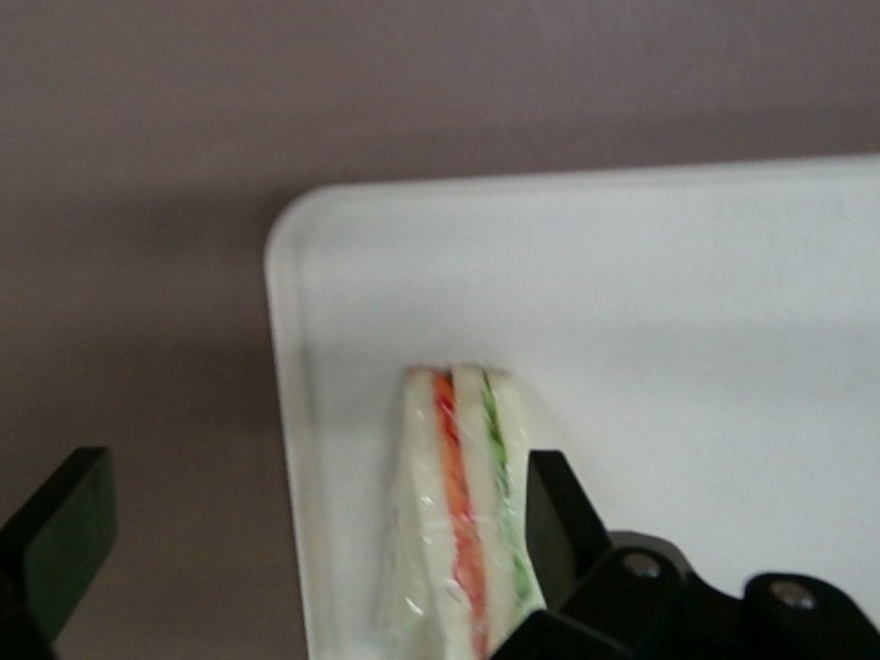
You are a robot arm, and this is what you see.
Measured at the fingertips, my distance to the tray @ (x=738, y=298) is 207 mm.
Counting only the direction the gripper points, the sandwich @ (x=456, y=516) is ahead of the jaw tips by 95 mm.
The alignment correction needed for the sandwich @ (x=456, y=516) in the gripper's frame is 43 mm right and 73 mm down.
